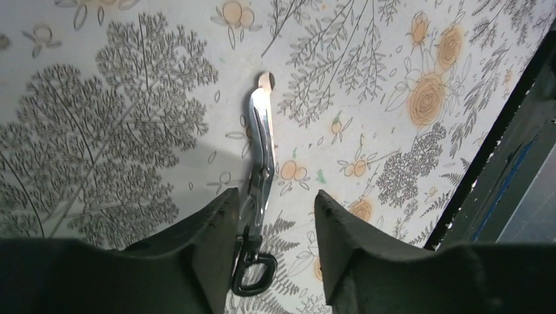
more remote of the spot at <460, 215> and the spot at <160, 247> = the spot at <460, 215>
deeper object, the spot at <427, 82> vs the spot at <63, 63> = the spot at <427, 82>
far object the spot at <85, 46> vs the spot at <394, 148> = the spot at <394, 148>
the spot at <127, 21> camera distance = 4.7 inches
